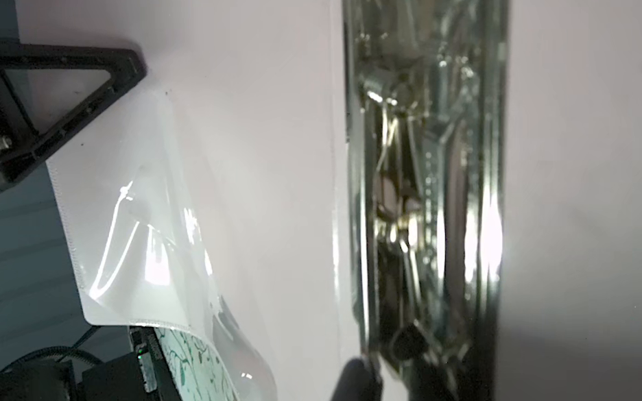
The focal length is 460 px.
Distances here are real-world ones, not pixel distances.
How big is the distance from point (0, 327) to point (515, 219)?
854mm

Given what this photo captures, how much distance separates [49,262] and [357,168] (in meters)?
0.778

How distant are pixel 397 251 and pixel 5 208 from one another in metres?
0.758

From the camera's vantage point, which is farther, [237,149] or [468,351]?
[237,149]

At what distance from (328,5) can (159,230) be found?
0.672ft

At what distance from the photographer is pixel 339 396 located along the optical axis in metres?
0.086

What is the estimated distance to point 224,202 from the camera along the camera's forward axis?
19.6 cm

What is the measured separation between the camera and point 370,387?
9.1 centimetres

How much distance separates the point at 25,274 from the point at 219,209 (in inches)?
26.23

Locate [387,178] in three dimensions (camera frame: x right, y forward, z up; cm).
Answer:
(1.3, 9.1, 0.4)

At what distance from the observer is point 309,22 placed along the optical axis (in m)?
0.097

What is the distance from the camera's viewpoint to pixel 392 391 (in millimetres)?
109

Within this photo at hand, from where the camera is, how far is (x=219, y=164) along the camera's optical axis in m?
0.189

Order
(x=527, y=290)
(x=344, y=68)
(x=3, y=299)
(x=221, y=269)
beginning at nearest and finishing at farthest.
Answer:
(x=527, y=290)
(x=344, y=68)
(x=221, y=269)
(x=3, y=299)

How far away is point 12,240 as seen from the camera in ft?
2.400

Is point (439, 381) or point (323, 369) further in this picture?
point (323, 369)

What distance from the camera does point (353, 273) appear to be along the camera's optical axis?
111 millimetres

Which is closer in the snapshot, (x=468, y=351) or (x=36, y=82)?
(x=468, y=351)

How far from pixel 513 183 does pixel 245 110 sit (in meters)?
0.094

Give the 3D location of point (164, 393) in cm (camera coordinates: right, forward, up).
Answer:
(-13.5, 47.2, -15.7)

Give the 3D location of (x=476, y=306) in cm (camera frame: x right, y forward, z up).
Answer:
(2.7, 8.0, -1.7)

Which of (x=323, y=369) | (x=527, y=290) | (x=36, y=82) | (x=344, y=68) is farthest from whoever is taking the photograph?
(x=36, y=82)

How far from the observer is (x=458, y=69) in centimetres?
6.6
